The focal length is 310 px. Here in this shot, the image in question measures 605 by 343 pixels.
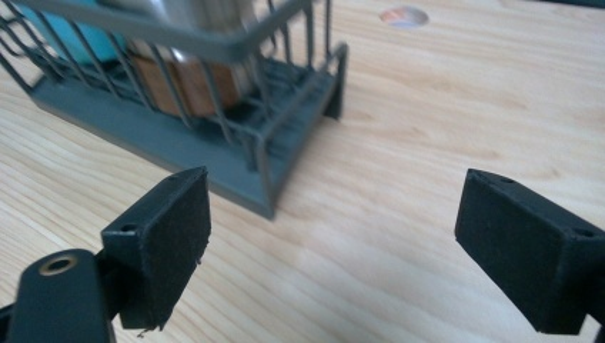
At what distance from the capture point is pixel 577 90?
0.752 ft

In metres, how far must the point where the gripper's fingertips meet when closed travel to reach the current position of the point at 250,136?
0.06

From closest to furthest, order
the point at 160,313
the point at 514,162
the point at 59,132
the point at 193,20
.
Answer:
the point at 160,313, the point at 193,20, the point at 514,162, the point at 59,132

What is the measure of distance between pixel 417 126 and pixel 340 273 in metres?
0.12

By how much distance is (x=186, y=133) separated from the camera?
7.59 inches

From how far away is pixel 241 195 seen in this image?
6.63 inches

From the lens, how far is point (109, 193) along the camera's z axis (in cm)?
19.1

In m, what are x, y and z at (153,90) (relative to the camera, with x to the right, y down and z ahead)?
(-0.077, -0.042, 0.160)

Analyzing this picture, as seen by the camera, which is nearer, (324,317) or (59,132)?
(324,317)

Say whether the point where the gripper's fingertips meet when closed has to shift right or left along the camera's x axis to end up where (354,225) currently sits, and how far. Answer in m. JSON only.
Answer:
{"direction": "right", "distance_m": 0.020}

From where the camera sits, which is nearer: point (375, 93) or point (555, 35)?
point (375, 93)

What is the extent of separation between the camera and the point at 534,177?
18.1 centimetres

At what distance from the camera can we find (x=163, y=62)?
13.6 cm

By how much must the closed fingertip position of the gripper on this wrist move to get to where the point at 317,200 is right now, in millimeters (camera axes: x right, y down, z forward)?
(0, 8, 67)

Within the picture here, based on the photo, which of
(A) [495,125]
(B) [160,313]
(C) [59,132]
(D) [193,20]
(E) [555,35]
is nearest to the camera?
(B) [160,313]

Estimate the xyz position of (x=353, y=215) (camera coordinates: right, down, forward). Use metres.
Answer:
(0.029, 0.024, 0.172)

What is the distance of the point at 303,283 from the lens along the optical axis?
0.490 feet

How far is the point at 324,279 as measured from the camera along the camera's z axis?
0.492 feet

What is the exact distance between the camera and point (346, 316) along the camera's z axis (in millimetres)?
139

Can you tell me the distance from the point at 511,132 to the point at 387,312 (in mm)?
151

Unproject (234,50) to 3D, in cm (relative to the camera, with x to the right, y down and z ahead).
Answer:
(-2.1, -3.8, 9.7)

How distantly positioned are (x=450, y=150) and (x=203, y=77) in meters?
0.15

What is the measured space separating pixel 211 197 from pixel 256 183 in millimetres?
34

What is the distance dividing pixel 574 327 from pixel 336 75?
0.16 meters

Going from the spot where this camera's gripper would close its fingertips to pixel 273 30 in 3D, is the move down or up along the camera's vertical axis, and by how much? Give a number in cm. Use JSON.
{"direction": "up", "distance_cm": 5.7}

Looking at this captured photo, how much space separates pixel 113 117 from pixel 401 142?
196 mm

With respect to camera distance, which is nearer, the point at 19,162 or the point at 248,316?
the point at 248,316
